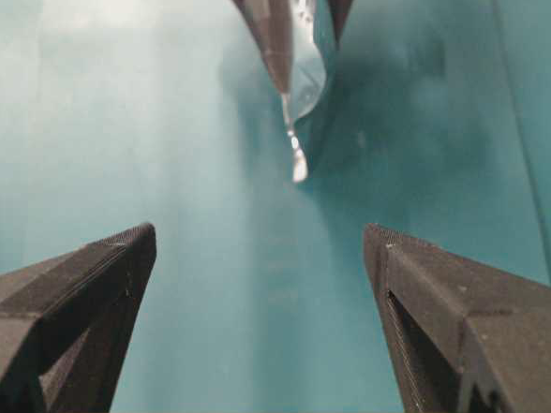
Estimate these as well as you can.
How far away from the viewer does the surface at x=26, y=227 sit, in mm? 396
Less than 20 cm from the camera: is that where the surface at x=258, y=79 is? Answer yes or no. No
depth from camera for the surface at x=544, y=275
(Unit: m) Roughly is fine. 0.38
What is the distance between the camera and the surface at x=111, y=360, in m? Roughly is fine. 0.13
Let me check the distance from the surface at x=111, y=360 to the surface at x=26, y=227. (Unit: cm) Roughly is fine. 30
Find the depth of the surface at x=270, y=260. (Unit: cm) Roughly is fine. 38
